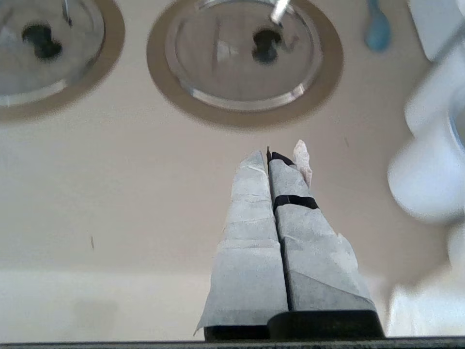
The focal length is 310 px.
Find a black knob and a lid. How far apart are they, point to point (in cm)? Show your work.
Black knob: pixel (267, 38), depth ≈ 49.1 cm
Lid: pixel (245, 62), depth ≈ 48.3 cm
Offset in the image plane ≈ 5.3 cm
Depth offset = 49.1 - 48.3 = 0.8 cm
Total distance = √(offset in the image plane² + depth offset²) = √(5.3² + 0.8²) = 5.4 cm
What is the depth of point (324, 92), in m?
0.470
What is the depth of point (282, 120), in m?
0.449
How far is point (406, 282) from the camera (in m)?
0.367
